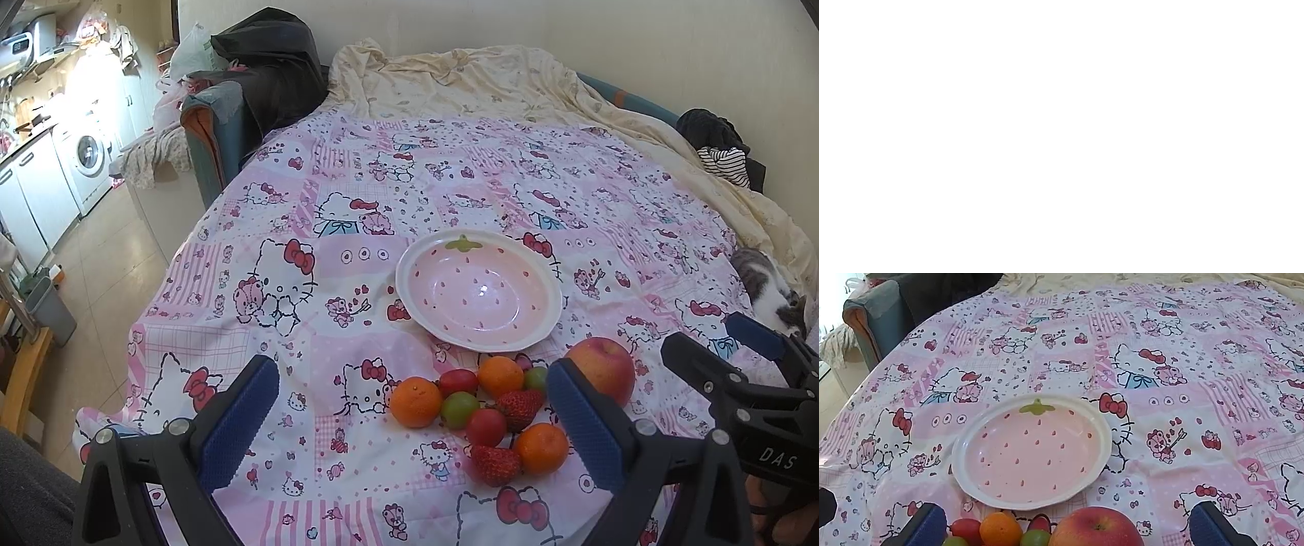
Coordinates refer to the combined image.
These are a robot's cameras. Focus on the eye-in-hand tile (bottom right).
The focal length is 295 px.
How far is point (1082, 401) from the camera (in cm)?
40.9
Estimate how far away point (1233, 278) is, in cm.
87.3
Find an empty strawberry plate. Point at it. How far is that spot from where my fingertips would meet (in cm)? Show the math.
Where the fingertips would meet: at (1070, 502), depth ≈ 12.9 cm
Empty strawberry plate: at (1032, 454), depth ≈ 37.8 cm
Forward = object depth - fingertip depth = 37.8 - 12.9 = 24.9 cm
Right of the fingertips ≈ -4.8 cm
Down from the fingertips ≈ 0.8 cm
Distance = √(forward² + right² + down²) = √(24.9² + (-4.8)² + 0.8²) = 25.4 cm
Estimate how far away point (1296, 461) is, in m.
0.274
